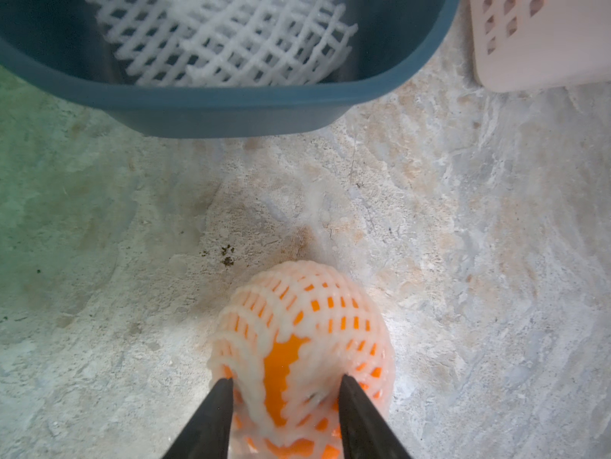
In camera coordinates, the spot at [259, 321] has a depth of 9 centimeters.
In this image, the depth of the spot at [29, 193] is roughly 11 centimeters.
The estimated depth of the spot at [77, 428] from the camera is 12 centimeters.
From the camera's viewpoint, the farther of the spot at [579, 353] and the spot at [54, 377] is the spot at [579, 353].
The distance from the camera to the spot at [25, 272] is 11 centimeters.
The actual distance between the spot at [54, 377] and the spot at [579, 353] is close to 34 centimeters.
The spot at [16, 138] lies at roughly 11 centimeters from the camera.
